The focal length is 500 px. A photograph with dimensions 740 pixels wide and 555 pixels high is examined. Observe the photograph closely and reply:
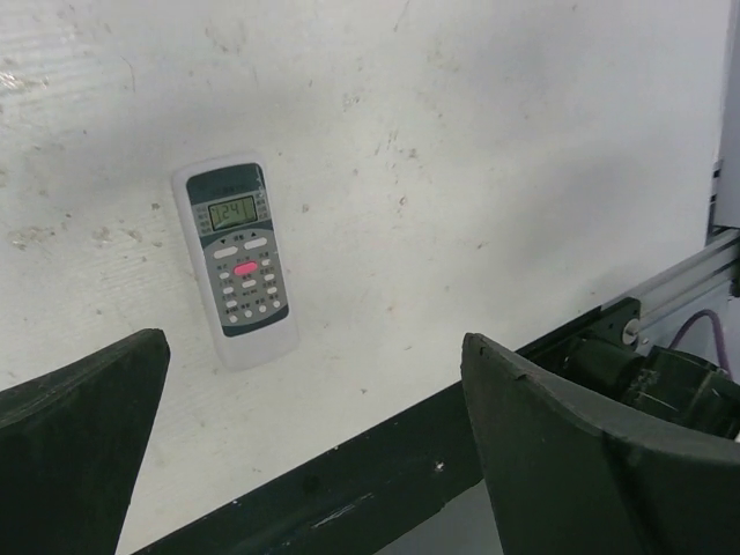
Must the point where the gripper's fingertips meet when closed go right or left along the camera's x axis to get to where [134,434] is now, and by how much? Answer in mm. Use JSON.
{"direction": "left", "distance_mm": 42}

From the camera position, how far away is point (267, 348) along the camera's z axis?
0.324m

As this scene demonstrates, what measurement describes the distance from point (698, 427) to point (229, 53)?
0.431 metres

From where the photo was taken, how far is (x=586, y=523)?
3.13 inches

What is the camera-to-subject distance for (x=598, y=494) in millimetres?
76

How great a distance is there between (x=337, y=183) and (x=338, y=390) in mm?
157

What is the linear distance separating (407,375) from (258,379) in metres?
0.132

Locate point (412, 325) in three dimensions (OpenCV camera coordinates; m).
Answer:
(0.033, 0.038, 0.406)

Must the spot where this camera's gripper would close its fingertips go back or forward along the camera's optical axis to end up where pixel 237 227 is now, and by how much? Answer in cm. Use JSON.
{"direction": "forward", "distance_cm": 14.2}

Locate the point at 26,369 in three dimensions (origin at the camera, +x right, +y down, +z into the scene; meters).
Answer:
(-0.193, 0.051, 0.263)

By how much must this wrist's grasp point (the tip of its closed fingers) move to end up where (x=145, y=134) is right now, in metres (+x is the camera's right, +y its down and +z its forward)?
(-0.106, -0.097, 0.117)

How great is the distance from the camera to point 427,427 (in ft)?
1.467

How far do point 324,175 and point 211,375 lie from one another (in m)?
0.152

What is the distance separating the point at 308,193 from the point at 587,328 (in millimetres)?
342

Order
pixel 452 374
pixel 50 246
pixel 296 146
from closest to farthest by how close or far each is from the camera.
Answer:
pixel 50 246 → pixel 296 146 → pixel 452 374

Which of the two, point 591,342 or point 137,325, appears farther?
point 591,342

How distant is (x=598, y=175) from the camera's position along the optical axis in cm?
47.5

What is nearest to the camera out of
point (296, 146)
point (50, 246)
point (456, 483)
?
point (50, 246)

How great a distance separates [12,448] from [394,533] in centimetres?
44.9

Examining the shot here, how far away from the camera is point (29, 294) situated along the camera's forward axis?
10.02 inches

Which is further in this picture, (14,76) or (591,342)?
(591,342)

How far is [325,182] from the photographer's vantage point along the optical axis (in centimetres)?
33.1

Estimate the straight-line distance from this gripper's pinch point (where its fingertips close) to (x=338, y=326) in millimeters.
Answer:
220

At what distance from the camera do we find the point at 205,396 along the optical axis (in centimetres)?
32.6

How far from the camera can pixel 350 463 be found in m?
0.411

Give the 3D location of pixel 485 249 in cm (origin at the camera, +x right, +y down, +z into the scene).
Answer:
(9.5, -2.3, 42.5)

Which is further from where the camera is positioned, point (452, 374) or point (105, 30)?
point (452, 374)
